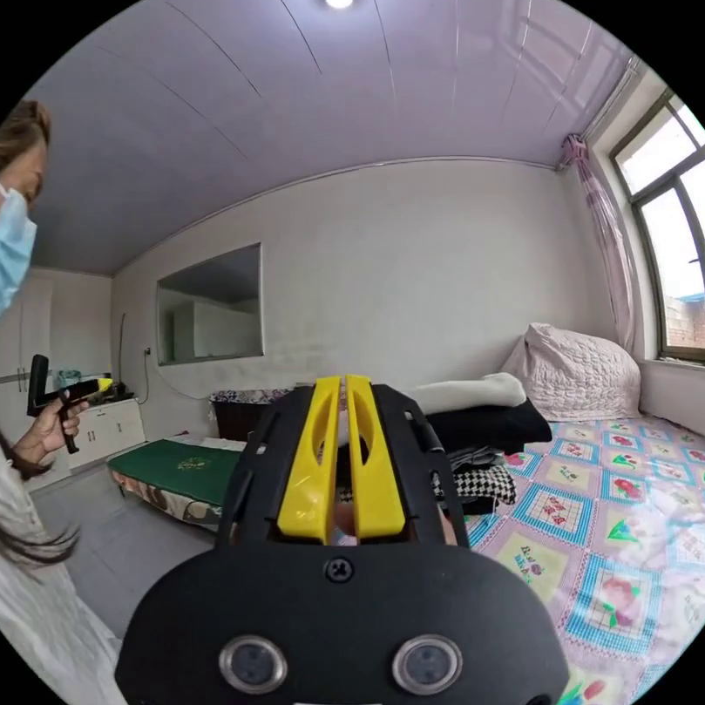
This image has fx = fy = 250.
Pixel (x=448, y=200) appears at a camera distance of 1.77 meters.
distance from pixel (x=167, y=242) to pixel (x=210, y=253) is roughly 0.98 meters
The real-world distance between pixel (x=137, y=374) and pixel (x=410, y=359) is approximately 3.67 meters.
